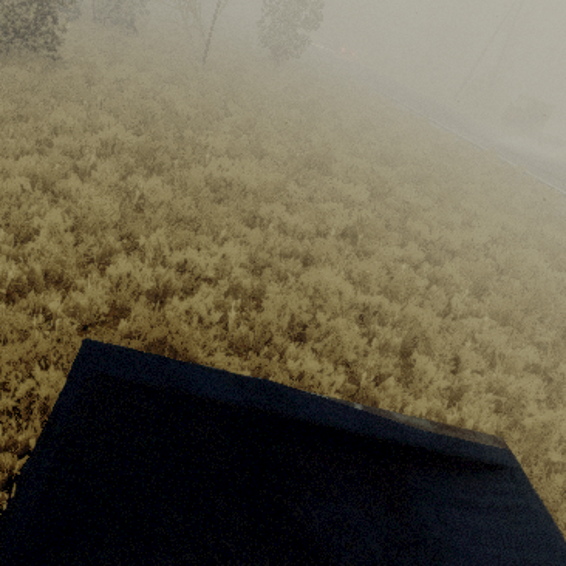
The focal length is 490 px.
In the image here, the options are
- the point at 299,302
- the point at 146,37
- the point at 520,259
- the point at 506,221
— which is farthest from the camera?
the point at 146,37

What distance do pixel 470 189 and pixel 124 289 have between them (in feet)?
39.3

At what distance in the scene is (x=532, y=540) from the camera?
120 inches

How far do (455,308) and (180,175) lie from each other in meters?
4.97

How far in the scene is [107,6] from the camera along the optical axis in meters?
20.1

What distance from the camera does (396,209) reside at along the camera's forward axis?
11.8 meters

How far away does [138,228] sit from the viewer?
6.44 metres

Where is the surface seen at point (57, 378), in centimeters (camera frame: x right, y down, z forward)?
(-181, 74, 390)

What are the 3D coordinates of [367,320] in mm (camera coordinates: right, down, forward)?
(1142, 482, 7237)

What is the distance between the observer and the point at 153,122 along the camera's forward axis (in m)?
10.8

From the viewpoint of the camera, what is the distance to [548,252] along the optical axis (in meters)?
11.3

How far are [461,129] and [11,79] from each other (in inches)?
922

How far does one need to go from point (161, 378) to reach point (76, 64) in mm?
12818

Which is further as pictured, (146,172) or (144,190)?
(146,172)

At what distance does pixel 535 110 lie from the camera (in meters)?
34.1

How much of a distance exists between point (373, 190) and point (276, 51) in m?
17.9

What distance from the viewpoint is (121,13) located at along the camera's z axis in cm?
2059

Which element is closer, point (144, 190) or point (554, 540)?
point (554, 540)

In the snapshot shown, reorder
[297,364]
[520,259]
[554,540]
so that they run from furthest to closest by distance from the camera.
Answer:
[520,259]
[297,364]
[554,540]

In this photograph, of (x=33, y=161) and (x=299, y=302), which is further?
(x=33, y=161)

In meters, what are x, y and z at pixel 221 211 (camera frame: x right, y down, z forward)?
(-0.93, -1.09, 7.21)

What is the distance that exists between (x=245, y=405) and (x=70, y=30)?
1879 centimetres
